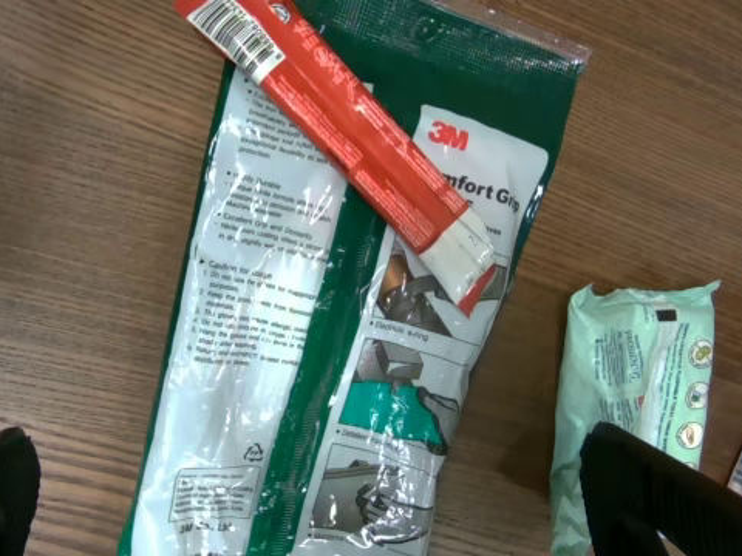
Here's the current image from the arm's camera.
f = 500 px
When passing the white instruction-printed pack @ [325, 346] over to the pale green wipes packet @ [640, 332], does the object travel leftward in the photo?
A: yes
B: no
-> B: no
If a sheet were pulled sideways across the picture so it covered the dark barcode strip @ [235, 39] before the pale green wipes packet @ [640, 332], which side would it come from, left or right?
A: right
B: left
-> B: left
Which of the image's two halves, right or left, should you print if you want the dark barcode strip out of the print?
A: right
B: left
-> A: right
